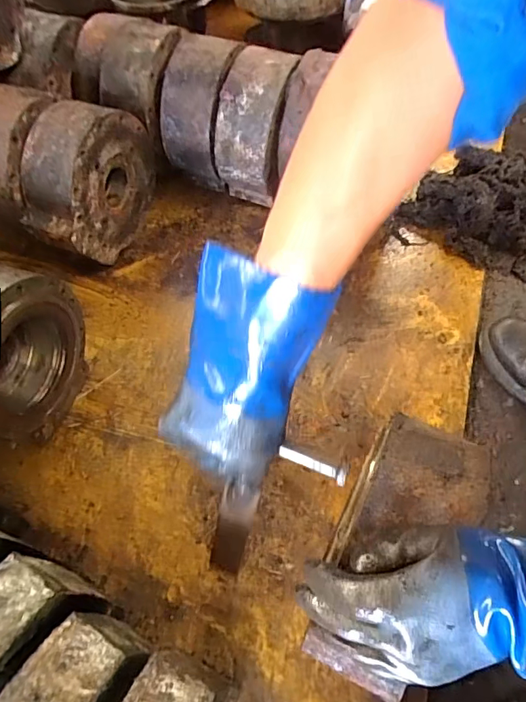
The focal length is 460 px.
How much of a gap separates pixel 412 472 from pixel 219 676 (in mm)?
316

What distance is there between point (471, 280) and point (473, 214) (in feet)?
0.378

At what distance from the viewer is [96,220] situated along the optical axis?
71.1 centimetres

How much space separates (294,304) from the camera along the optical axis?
303 millimetres

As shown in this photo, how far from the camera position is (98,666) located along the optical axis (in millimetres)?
354

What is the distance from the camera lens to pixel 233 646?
1.650ft

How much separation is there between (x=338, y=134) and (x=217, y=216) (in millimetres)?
624

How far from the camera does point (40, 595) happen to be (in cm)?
38.3

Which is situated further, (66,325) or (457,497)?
(66,325)

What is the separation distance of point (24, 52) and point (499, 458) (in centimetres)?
94.0

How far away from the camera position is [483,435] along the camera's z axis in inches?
24.49

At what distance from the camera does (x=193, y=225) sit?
848 millimetres

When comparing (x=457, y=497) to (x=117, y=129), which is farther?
(x=117, y=129)

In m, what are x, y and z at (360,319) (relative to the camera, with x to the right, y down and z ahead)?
(0.153, -0.050, 0.721)

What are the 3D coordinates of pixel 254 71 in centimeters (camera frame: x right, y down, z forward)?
(-1.2, -42.2, 69.5)

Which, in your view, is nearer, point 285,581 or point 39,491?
point 285,581

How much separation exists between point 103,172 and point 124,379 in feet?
1.037

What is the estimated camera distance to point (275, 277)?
30.1cm

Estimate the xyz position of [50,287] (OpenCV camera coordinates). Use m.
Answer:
(-0.256, -0.077, 0.556)

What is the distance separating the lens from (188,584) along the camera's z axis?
1.749 feet

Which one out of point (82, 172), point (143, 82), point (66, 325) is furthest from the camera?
point (143, 82)

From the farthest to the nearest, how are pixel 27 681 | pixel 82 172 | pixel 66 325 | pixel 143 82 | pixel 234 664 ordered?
pixel 143 82
pixel 82 172
pixel 66 325
pixel 234 664
pixel 27 681

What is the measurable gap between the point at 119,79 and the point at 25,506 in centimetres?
64.0
